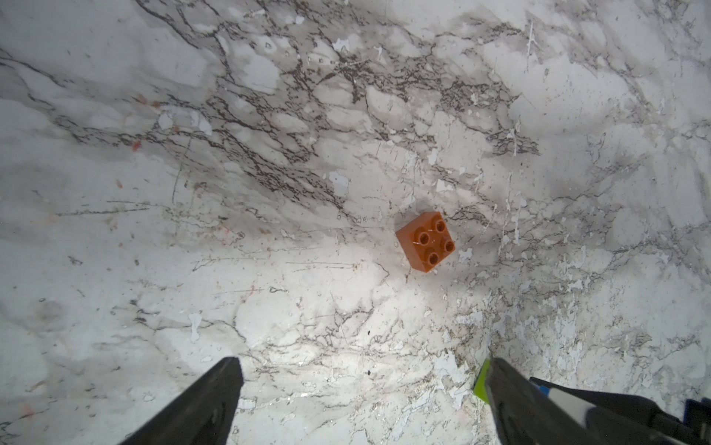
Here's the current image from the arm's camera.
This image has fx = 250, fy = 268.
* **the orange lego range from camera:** 17.8 centimeters
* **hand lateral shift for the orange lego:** 4.8 centimeters right
